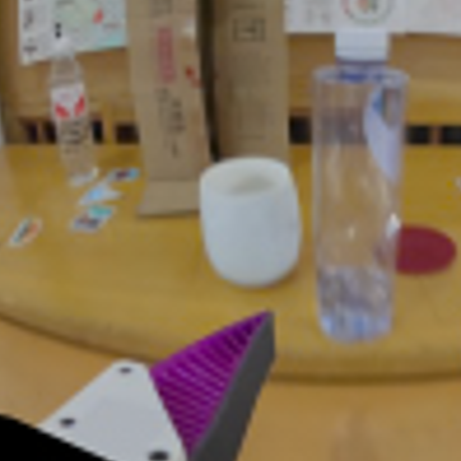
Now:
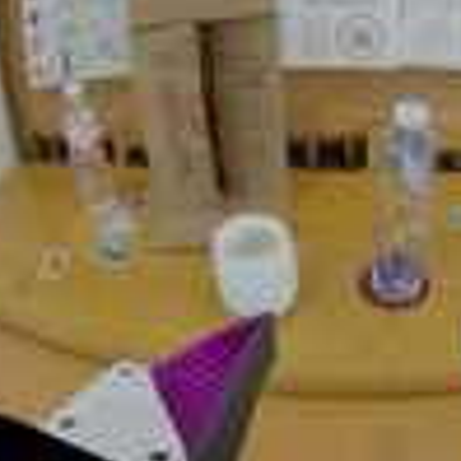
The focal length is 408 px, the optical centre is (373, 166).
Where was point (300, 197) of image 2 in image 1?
[302, 166]
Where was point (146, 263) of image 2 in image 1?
[126, 229]
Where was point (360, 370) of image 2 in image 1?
[380, 339]
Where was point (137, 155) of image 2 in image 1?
[126, 132]
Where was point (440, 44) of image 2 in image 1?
[449, 9]
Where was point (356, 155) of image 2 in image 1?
hidden
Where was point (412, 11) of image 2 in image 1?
out of view
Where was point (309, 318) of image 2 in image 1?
[314, 283]
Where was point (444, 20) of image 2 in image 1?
out of view
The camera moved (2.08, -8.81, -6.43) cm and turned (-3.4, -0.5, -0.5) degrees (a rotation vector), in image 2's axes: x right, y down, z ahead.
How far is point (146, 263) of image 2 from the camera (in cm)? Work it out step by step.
Match in image 1: (126, 229)
Lens distortion: too large to triangulate
Depth by eye: about 50.0 cm
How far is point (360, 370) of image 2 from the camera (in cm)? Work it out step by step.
Match in image 1: (380, 339)
Lens distortion: too large to triangulate
Depth by eye: about 38.7 cm
